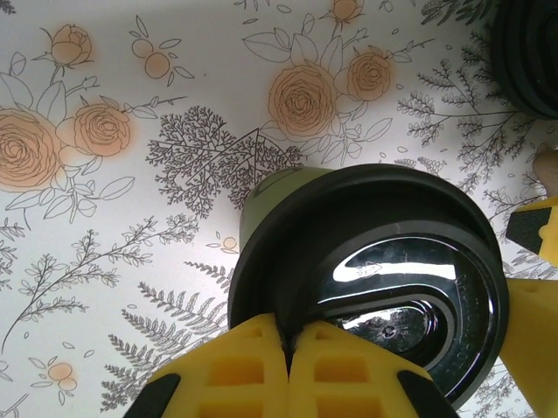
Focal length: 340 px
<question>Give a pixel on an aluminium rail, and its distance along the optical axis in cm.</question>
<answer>Not found.</answer>
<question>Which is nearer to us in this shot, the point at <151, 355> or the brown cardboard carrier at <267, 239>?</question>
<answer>Not visible.</answer>
